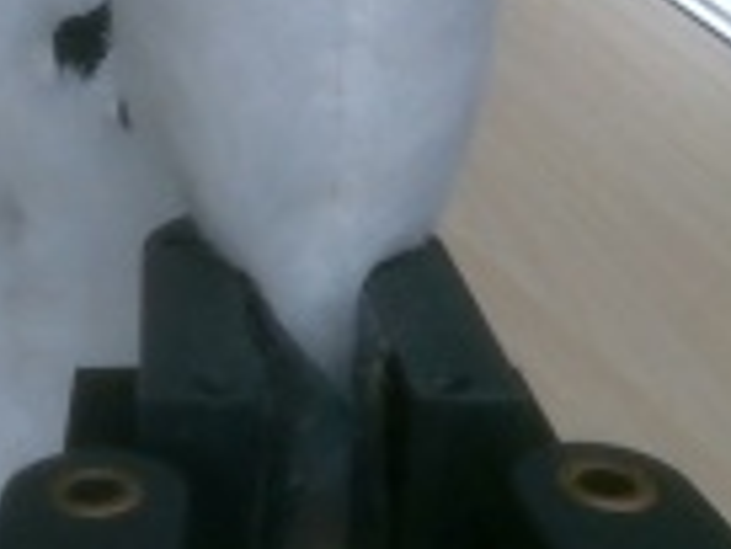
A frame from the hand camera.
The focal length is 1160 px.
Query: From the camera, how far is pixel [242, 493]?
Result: Roughly 7.9 cm
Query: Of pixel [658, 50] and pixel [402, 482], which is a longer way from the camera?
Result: Pixel [658, 50]
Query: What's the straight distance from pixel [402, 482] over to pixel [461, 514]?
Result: Roughly 0.4 cm
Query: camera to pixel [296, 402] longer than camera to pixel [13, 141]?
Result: No
